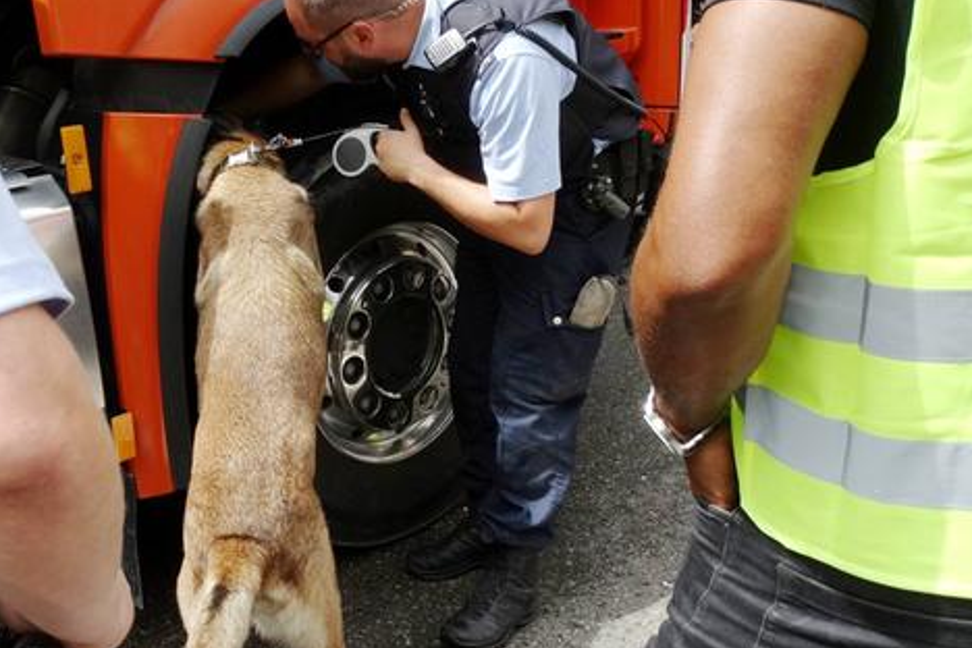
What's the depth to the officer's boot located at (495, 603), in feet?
9.9
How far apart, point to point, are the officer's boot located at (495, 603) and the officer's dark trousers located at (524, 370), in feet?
1.5
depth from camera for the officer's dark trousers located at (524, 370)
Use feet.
9.8
